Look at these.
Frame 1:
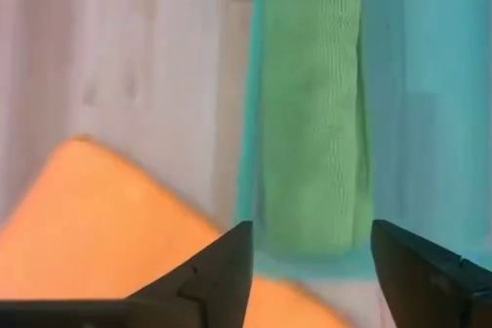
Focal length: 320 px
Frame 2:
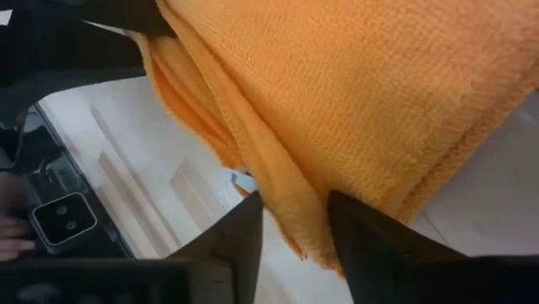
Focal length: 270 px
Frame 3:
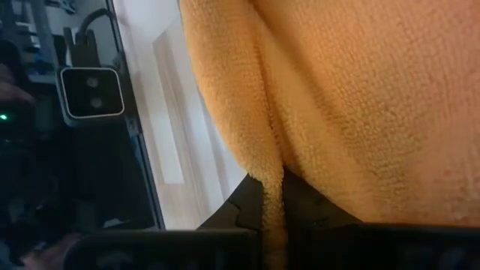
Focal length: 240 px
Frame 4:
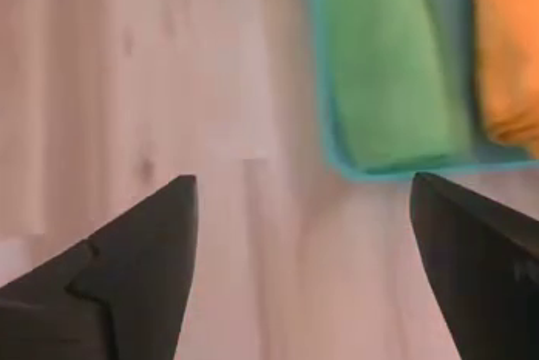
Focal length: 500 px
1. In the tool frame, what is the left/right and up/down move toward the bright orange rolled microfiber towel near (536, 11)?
131 mm to the right and 12 mm up in the gripper frame.
